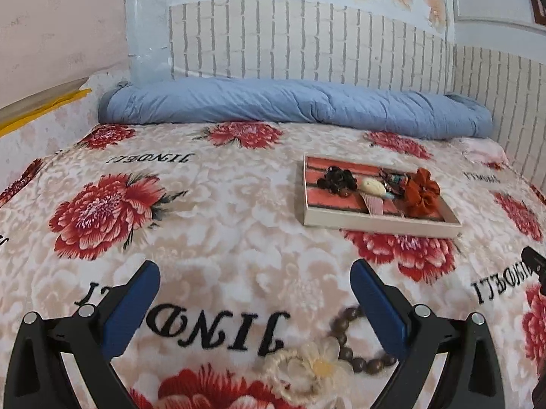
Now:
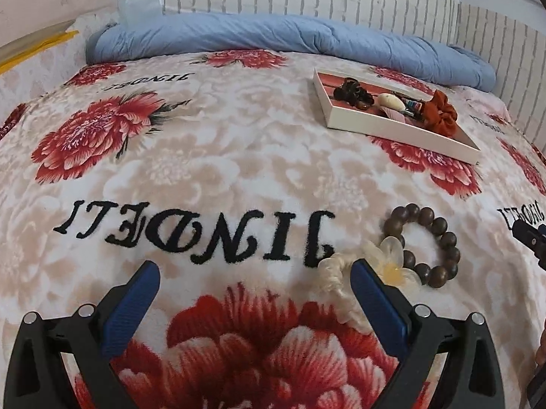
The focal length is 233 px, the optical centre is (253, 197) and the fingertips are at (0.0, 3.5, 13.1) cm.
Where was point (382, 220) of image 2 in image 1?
[334, 318]
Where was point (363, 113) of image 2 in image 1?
[337, 212]
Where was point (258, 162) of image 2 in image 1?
[236, 267]
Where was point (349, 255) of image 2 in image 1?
[290, 353]
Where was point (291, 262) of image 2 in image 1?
[247, 352]
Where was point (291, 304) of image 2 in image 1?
[243, 380]
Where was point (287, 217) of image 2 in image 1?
[250, 317]
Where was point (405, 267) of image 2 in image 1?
[341, 360]
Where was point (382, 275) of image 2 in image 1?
[313, 369]
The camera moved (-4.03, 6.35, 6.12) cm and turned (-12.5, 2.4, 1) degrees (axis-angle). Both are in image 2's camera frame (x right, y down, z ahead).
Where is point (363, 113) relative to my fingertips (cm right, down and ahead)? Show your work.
In image 1: (337, 212)
Lens distortion: too large to triangulate
Estimated depth ~ 28.5 cm
Right of the camera ~ 15.3 cm
Down from the camera ~ -11.7 cm
Offset = (right, down, depth) - fingertips = (15.3, -11.7, 28.5) - (0.0, 3.5, 13.1) = (15.3, -15.2, 15.4) cm
Would closing now pinch that exact spot? no
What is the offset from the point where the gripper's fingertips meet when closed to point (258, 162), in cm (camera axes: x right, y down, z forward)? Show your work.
In image 1: (236, 267)
Lens distortion: small
Corrected for the turn = (236, 267) rotated by (12.5, -2.4, -1) degrees = (228, 215)
Shift in y = 215 - 162 = 53 px
Pixels from centre = 215 - 197 = 18 px
Depth = (focal length * move down - pixels from centre * move ahead) / shift = (233 * 6.35 - 18 * 6.12) / 53 = (1479.55 - 110.16) / 53 = 1369.39 / 53 = 25.8 cm
Right of the camera = (x - centre x) * depth / focal length = (258 - 253) * 25.8 / 233 = 0.6 cm
Down from the camera = (y - centre y) * depth / focal length = (162 - 197) * 25.8 / 233 = -3.9 cm
Offset = (right, down, depth) - fingertips = (0.6, -3.9, 25.8) - (0.0, 3.5, 13.1) = (0.6, -7.4, 12.7) cm
Would closing now pinch that exact spot? no
